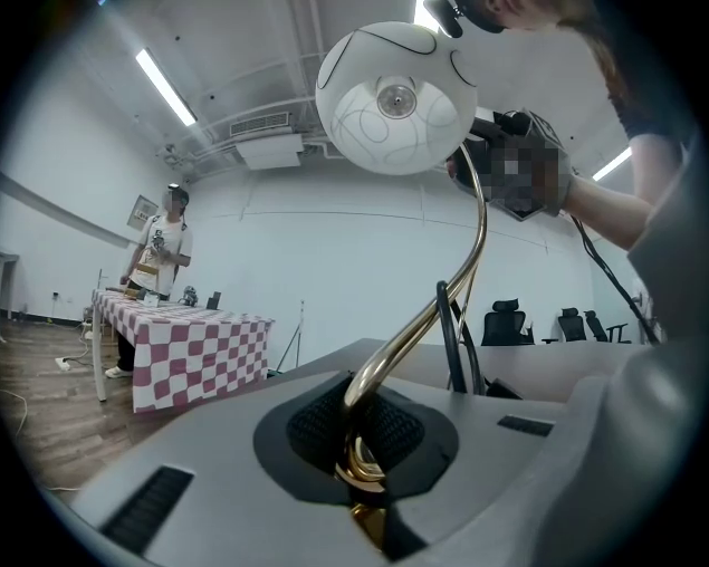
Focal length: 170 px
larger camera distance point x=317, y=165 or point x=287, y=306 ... Point x=317, y=165
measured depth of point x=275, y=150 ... 170 centimeters
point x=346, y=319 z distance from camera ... 181 centimeters
